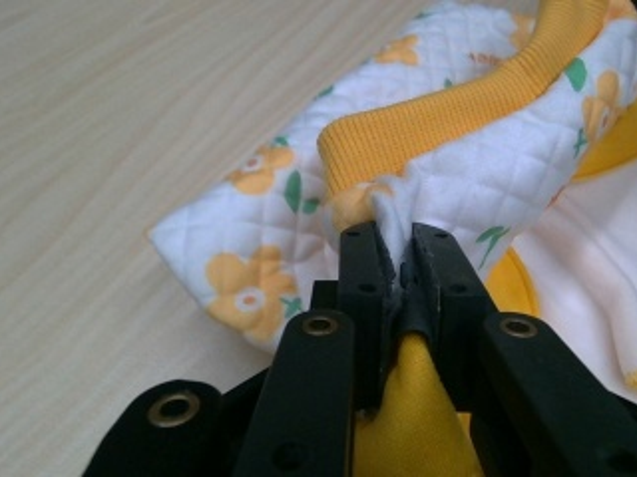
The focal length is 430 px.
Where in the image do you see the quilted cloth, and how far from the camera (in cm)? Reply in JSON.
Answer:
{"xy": [452, 189], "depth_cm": 9.5}

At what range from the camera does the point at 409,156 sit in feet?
0.325

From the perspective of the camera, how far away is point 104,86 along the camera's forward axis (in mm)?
223

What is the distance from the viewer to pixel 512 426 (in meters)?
0.061

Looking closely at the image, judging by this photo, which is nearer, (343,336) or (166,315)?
(343,336)

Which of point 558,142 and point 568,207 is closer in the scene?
point 558,142

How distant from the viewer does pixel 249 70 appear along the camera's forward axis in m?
0.227

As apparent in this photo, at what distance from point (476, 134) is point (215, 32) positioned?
0.638 feet

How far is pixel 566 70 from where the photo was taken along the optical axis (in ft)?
0.336

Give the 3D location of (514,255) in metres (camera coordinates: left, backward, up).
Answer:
(-0.078, -0.166, -0.007)

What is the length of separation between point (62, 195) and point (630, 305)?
236 millimetres

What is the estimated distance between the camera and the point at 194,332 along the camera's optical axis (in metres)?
0.160

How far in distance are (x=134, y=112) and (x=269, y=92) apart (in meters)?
0.065

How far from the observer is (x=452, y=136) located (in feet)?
0.322

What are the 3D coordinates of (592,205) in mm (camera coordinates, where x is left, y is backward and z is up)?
(-121, -180, 15)

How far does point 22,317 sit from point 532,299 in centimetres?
18.9

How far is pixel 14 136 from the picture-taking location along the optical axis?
0.208 m

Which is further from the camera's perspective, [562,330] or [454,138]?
[562,330]

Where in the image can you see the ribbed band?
[432,120]
